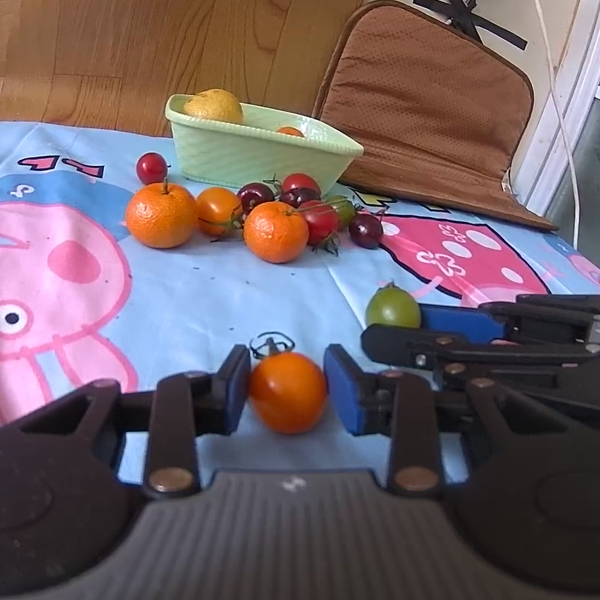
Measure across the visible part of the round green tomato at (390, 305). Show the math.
True span ≈ 2.6 cm
Opposite edges: (367, 304), (419, 307)
Span in the image = sqrt((419 - 367)^2 + (307 - 304)^2) = 52 px
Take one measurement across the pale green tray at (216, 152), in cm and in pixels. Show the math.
True span ≈ 15.0 cm
Opposite edges: (173, 136), (350, 162)
Span in the image = sqrt((350 - 173)^2 + (162 - 136)^2) = 179 px
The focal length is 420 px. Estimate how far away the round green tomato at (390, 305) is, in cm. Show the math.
Distance from the camera = focal length * true span / span in the image = 420 * 2.6 / 52 = 21.0 cm
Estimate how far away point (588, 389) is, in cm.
10.0
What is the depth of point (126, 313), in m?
0.18
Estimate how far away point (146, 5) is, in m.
0.38
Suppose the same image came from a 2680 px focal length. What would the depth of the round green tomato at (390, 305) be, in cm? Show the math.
Distance from the camera = focal length * true span / span in the image = 2680 * 2.6 / 52 = 134.0 cm
